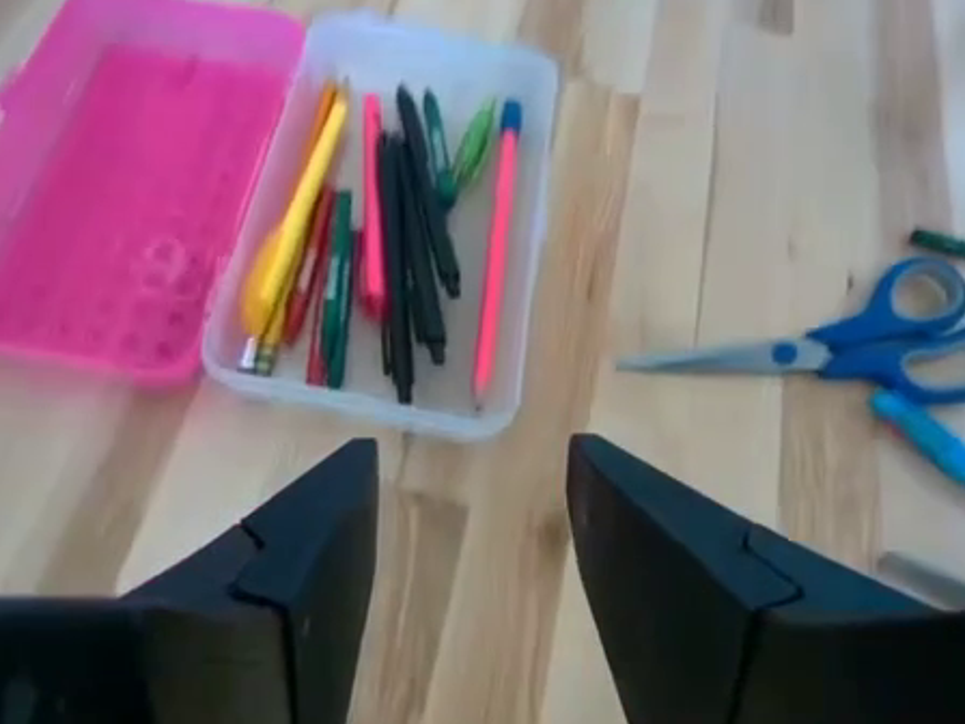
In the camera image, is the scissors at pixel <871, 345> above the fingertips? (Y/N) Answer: Y.
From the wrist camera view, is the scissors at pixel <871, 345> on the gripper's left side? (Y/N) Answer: N
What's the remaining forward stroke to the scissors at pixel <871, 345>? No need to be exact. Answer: Approx. 22 centimeters.
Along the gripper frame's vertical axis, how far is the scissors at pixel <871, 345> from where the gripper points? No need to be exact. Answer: Down 6 centimeters.
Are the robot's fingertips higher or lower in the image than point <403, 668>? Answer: Higher.
